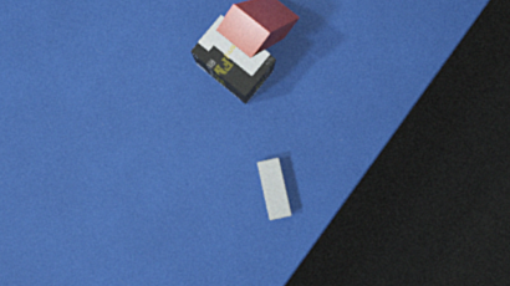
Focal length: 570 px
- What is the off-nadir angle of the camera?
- 3 degrees
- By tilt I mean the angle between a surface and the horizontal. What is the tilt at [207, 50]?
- 0 degrees
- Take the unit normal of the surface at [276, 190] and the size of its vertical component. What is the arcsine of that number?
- 90 degrees
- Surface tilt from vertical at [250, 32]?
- 63 degrees
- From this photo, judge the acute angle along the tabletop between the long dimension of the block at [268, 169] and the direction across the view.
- 78 degrees
